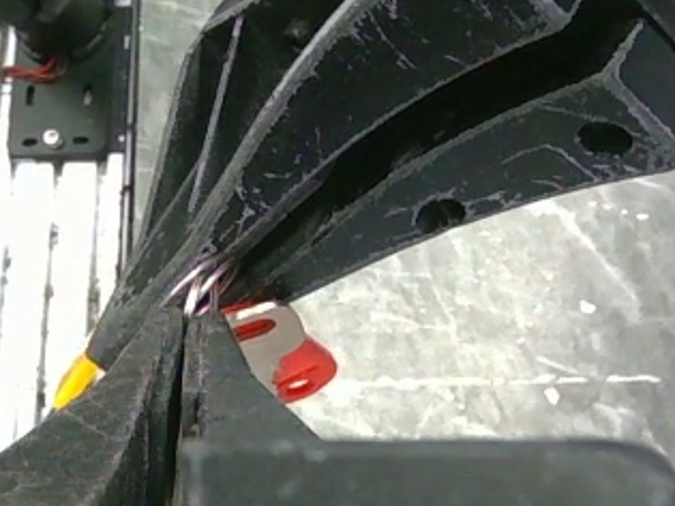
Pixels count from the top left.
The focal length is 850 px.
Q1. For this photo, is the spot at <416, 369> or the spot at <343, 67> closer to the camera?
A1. spot at <343, 67>

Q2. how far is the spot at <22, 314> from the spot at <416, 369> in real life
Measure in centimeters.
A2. 24.8

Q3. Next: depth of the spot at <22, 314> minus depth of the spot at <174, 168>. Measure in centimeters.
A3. 34.1

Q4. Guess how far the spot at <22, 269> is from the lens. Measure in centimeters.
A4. 52.6

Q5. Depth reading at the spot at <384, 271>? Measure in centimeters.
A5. 53.6

